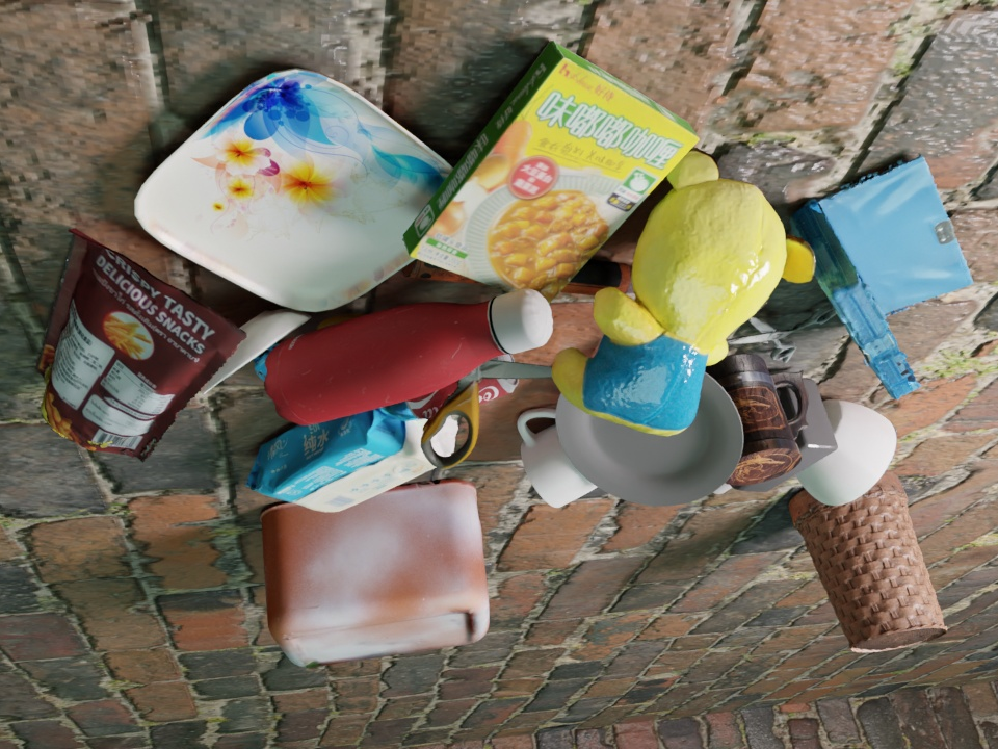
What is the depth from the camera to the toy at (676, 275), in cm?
71.9
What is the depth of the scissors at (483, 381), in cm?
80.9
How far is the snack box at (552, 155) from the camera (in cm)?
65.0
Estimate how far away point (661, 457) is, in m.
0.91
